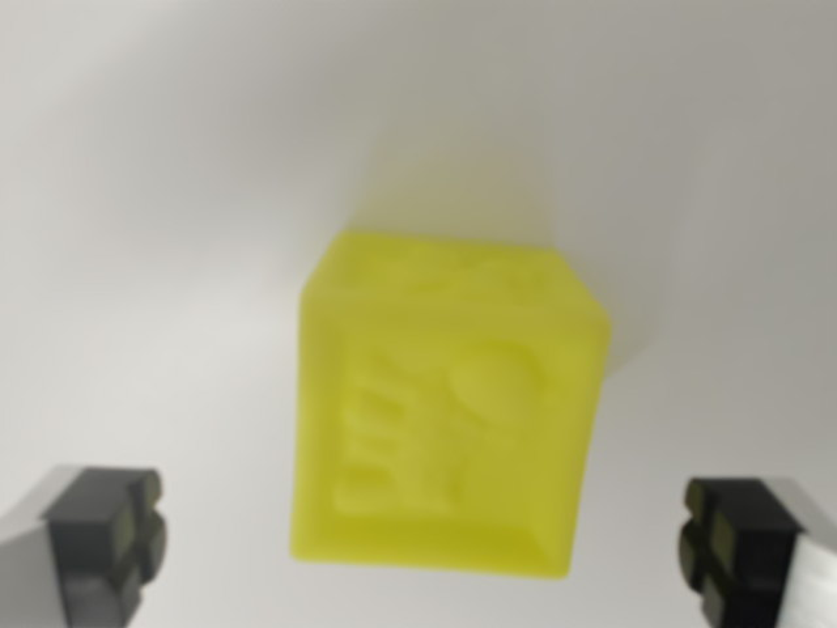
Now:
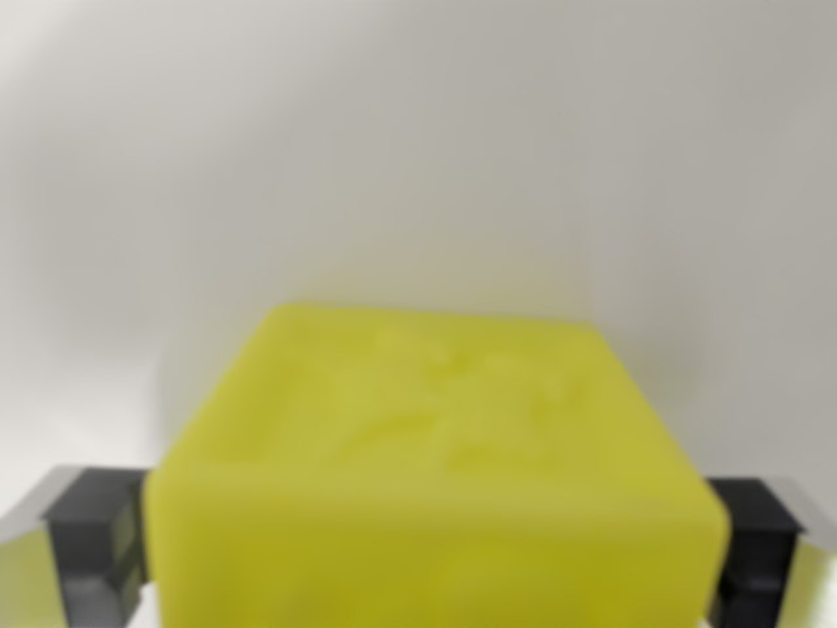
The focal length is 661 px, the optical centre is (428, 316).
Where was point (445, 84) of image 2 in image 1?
[456, 82]
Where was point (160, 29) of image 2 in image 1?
[273, 42]
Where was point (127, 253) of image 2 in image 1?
[241, 191]
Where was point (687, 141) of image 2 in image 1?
[614, 123]
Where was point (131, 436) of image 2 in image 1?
[234, 320]
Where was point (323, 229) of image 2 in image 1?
[372, 178]
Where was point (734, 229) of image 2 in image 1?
[647, 184]
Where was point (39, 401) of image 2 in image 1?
[173, 293]
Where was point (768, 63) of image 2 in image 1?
[667, 73]
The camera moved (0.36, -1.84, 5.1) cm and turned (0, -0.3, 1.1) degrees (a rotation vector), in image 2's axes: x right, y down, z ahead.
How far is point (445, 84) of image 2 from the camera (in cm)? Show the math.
Same point in image 1: (456, 82)
Lens distortion: small
Corrected for the turn = (456, 82) rotated by (0, 0.3, -1.1) degrees = (455, 81)
Shift in x = 455 - 445 = 10 px
Pixels from centre = 455 - 428 = 27 px
Depth = (focal length × move right - pixels from centre × move ahead) / shift = (661 × 0.36 - 27 × 5.1) / 10 = (237.96 - 137.7) / 10 = 100.26 / 10 = 10.0 cm
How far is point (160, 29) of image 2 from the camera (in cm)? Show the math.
Same point in image 1: (273, 42)
Lens distortion: small
Corrected for the turn = (273, 42) rotated by (0, 0.3, -1.1) degrees = (271, 45)
Shift in x = 271 - 160 = 111 px
Pixels from centre = 271 - 428 = -157 px
Depth = (focal length × move right - pixels from centre × move ahead) / shift = (661 × 0.36 - (-157) × 5.1) / 111 = (237.96 - (-800.7)) / 111 = 1038.66 / 111 = 9.4 cm
